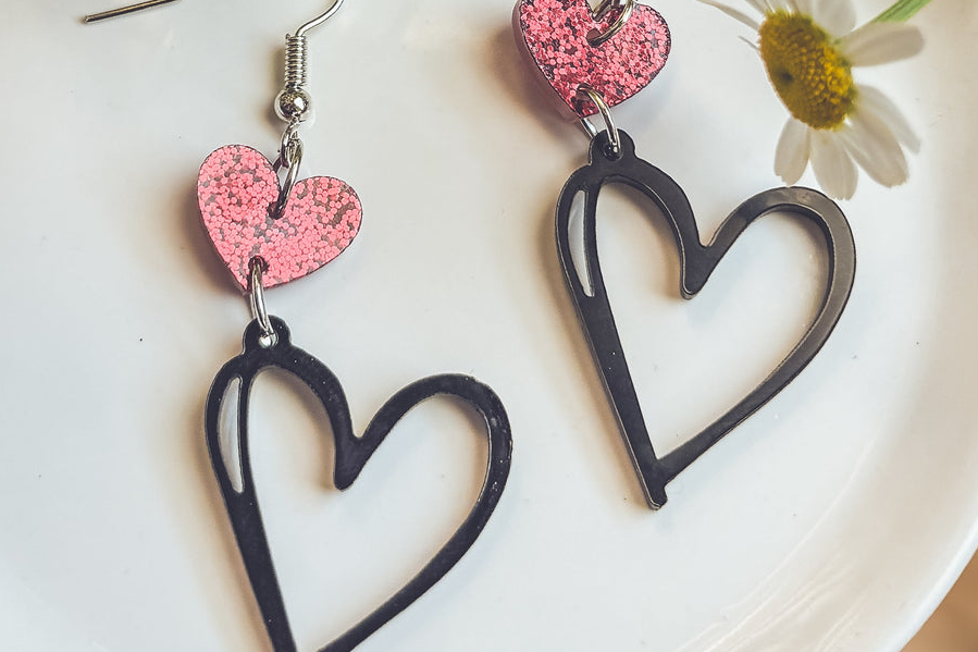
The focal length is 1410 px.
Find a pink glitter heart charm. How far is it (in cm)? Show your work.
Pixel: (264, 234)
Edges: (198, 192), (350, 242)
Apparent size = √((350 - 198)² + (242 - 192)²) = 160 px
Real size ≈ 1.3 cm
Depth = focal length · real size / apparent size = 1410 · 1.3 / 160 = 11.5 cm
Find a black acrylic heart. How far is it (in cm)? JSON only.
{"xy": [343, 478], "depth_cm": 11.3}
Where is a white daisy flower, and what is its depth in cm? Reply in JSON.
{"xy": [822, 73], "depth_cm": 10.2}
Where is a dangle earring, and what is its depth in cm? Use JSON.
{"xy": [274, 256], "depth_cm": 11.4}
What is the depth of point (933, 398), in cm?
11.9
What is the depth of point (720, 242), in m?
0.12
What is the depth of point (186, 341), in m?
0.12
